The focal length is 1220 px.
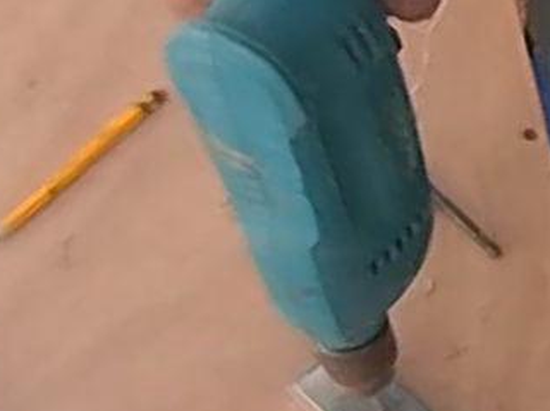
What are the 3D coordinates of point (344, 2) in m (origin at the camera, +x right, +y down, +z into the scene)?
(0.021, -0.061, 0.374)

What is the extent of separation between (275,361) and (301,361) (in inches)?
0.50

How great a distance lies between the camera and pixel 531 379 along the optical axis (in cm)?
57.4

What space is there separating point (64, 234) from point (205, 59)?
300 mm

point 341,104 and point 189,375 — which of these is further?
point 189,375

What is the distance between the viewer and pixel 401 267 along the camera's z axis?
1.463 feet

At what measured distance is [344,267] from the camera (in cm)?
42.9

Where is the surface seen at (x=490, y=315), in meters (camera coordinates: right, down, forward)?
(0.105, 0.053, 0.588)

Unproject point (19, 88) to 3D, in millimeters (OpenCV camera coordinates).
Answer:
(-140, -64, 686)

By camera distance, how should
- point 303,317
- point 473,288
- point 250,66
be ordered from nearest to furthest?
1. point 250,66
2. point 303,317
3. point 473,288

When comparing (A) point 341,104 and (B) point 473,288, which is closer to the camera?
(A) point 341,104

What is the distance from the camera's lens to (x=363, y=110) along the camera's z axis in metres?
0.397

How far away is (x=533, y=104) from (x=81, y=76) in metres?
0.244

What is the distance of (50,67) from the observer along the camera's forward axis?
68.6cm

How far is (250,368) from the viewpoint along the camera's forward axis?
596 millimetres

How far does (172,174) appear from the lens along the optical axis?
65.3cm

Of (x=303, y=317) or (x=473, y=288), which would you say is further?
(x=473, y=288)

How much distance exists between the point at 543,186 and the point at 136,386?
8.97 inches

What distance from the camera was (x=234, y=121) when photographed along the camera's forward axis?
37.3 centimetres

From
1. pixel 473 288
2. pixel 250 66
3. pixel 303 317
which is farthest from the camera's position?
pixel 473 288

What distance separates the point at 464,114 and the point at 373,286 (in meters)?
0.204

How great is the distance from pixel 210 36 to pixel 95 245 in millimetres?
301

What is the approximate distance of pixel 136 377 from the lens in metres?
0.604
